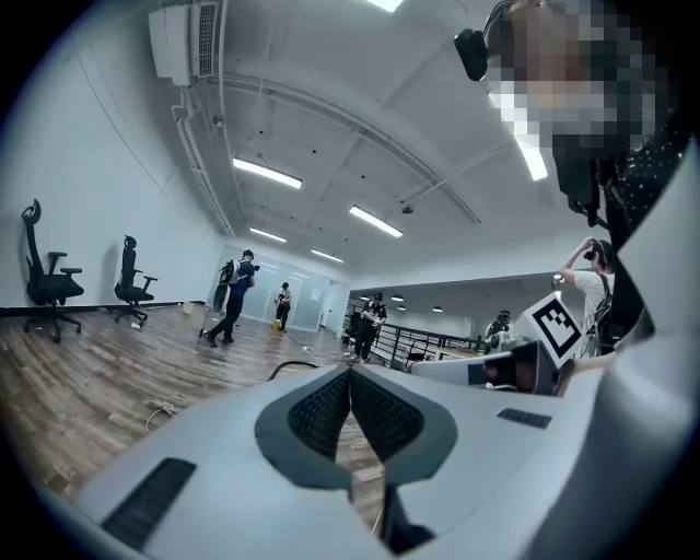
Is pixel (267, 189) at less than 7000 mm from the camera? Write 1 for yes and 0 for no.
1
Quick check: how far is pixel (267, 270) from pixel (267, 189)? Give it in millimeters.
The distance is about 3078 mm.
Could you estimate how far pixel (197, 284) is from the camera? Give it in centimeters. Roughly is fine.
428 cm, roughly.
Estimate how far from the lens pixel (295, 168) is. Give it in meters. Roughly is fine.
It's about 3.22 m away.
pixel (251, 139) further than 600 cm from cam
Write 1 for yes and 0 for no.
0
